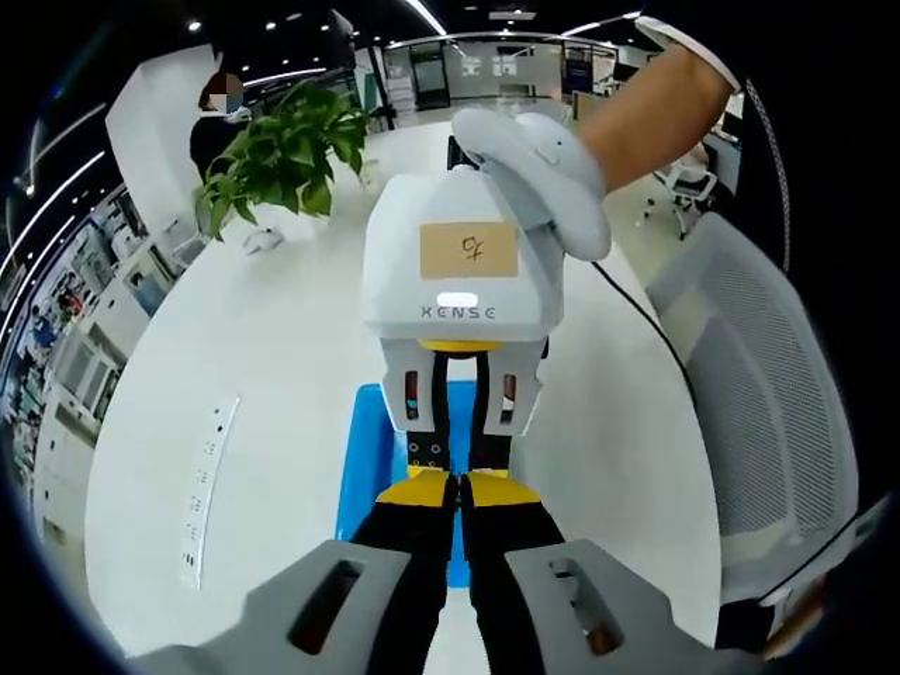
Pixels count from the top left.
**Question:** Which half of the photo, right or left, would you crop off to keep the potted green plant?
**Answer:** right

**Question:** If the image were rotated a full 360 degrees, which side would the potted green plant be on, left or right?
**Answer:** left

